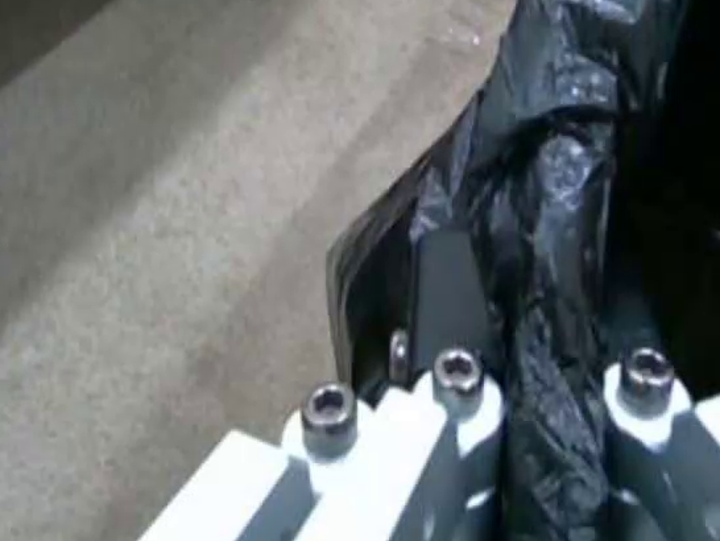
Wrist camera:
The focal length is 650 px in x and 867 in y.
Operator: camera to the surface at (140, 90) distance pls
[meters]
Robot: about 0.618 m
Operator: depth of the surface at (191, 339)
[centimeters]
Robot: about 48.6 cm
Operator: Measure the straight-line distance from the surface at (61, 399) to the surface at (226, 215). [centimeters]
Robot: about 15.8 cm
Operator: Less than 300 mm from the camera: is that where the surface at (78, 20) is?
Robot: no
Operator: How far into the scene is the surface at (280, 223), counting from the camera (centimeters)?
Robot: about 54.7 cm
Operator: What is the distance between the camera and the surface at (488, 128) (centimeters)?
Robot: about 12.5 cm
